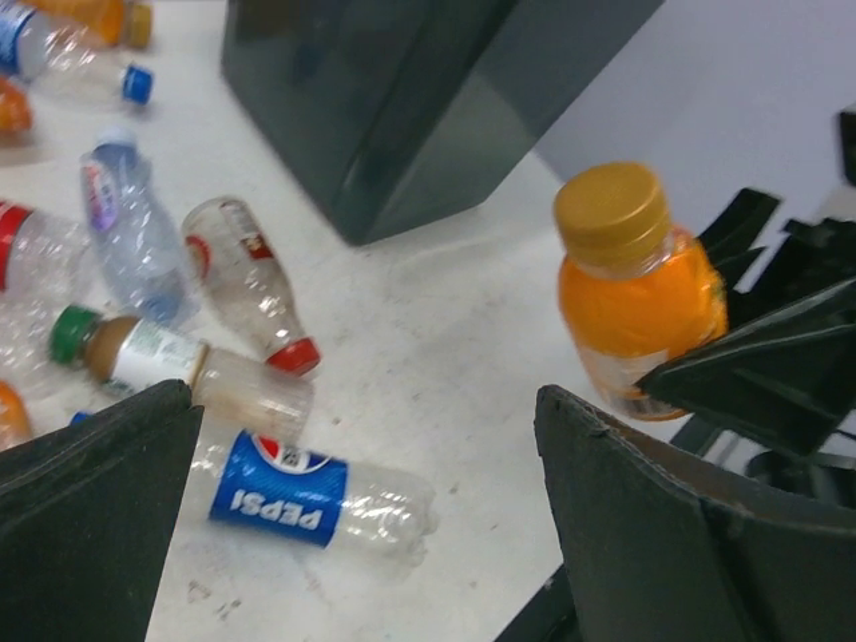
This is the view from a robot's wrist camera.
Q1. After turning this image 90 degrees to the right, is the green cap at pixel <75, 321> in the top or bottom half?
A1. top

Q2. Is a leftward move in the image the correct choice for getting from the bottle at pixel <638, 280> to the green cap at pixel <75, 321>?
A2. yes

Q3. If a conveyor moved the bottle at pixel <638, 280> sideways until it reached the gripper, would it carry the bottle at pixel <638, 280> left or right in the camera image?
A3. left

